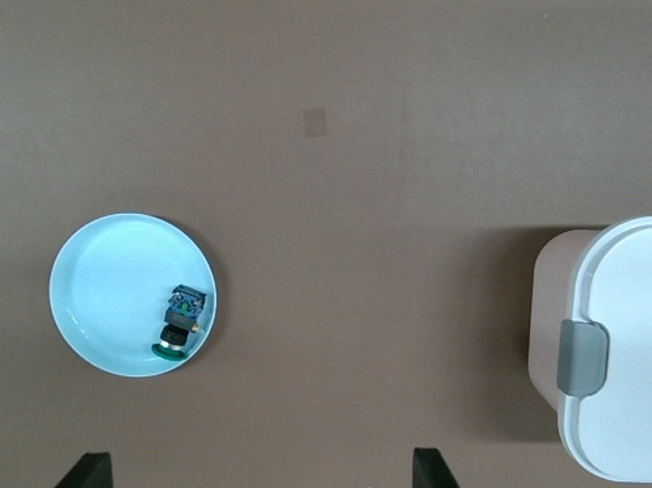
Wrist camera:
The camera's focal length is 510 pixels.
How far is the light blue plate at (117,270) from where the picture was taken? 0.572 m.
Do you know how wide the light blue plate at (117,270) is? 0.184 m.
